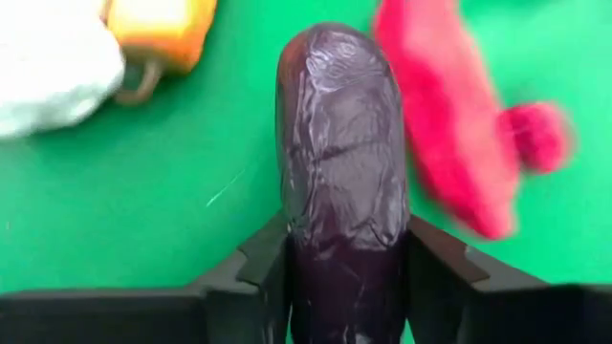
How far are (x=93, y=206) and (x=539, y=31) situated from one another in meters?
0.27

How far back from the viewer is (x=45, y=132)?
12.9 centimetres

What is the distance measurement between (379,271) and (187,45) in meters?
0.11

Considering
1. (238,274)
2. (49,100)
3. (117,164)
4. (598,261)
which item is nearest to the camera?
(238,274)

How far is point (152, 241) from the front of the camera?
0.414 ft

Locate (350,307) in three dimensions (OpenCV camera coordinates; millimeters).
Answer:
(11, 33, 76)

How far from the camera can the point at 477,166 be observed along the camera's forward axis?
13.7cm

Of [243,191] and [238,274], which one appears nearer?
[238,274]

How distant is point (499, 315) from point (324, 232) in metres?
0.04

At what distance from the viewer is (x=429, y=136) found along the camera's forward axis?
0.14 m

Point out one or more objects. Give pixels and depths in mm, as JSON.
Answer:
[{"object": "purple eggplant", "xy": [340, 143], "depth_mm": 81}]

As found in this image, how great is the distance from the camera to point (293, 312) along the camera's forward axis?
0.278ft

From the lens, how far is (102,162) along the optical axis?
0.13m

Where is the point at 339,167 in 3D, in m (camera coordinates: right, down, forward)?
(0.009, -0.001, 0.080)

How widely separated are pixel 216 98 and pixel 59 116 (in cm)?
6.1

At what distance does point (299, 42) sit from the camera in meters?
0.09

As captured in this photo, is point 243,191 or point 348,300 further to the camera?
point 243,191

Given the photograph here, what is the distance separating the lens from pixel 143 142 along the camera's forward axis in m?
0.14
